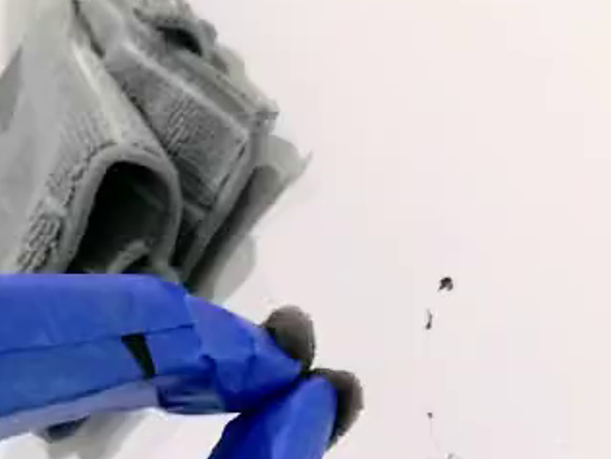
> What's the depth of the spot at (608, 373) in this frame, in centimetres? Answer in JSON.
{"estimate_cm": 14.3}
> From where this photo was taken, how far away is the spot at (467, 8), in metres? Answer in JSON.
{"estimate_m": 0.209}
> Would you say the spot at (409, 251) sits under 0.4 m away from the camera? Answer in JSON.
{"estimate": true}
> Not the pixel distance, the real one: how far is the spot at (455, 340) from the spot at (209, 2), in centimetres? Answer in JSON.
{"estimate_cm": 18.0}
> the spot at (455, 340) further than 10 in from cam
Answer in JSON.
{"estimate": false}
